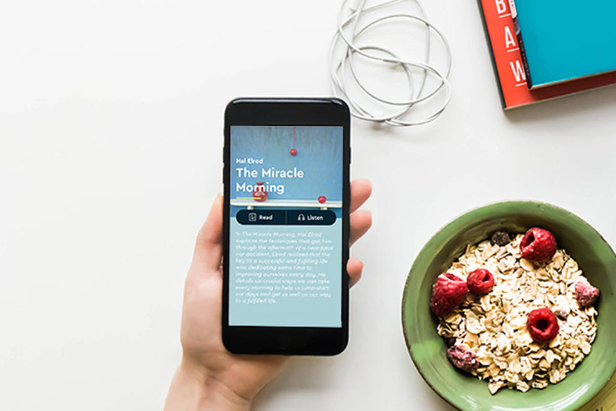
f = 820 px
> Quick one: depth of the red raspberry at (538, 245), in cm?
Around 45 cm
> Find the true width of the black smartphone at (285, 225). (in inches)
Around 3 in
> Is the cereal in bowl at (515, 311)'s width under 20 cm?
Yes
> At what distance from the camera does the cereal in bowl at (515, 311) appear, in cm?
Around 46 cm
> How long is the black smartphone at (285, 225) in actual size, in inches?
Around 6 in
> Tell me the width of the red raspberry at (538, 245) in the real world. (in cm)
Around 2 cm
